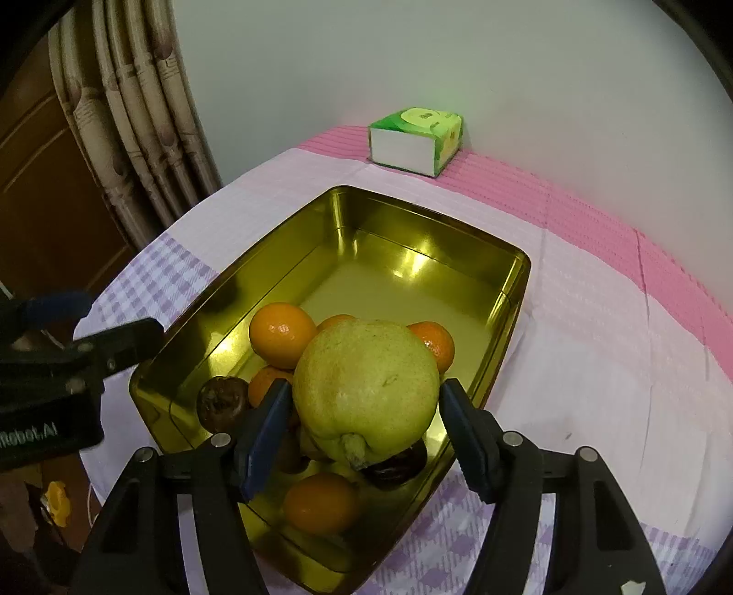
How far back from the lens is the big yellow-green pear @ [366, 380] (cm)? 9.2 centimetres
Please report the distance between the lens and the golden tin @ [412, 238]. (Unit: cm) 22.8 centimetres
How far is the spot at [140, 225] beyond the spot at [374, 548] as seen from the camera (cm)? 61.3 centimetres
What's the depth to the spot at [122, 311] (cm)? 22.3 centimetres
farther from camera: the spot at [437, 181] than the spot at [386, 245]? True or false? True
